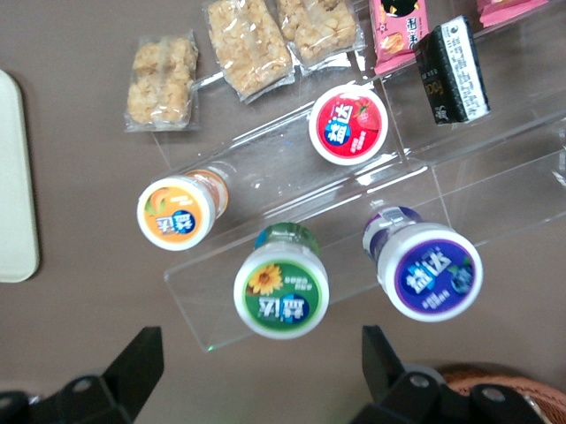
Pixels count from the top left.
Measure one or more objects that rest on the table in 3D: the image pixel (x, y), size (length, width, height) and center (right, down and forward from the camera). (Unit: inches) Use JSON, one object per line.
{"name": "white plastic object", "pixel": [175, 213], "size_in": [2.2, 2.1, 6.8], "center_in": [-3.0, -0.6, 13.2]}

